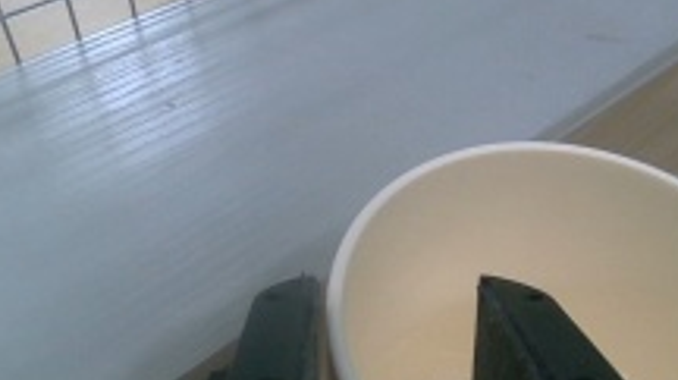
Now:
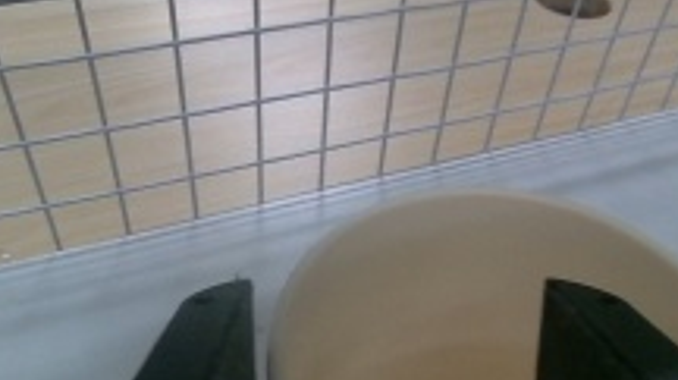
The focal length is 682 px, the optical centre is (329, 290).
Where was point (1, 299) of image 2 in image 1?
out of view
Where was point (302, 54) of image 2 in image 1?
out of view
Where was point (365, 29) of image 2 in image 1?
out of view
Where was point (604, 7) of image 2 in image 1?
out of view
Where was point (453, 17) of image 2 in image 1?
out of view
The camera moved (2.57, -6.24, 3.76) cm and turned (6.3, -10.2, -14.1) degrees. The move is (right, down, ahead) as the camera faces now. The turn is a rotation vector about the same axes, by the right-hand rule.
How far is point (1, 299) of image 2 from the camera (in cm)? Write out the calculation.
In image 1: out of view, so can't triangulate
Depth by eye ≈ 22.5 cm
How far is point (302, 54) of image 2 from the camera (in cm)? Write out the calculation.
In image 1: out of view, so can't triangulate
Depth by eye ≈ 36.2 cm
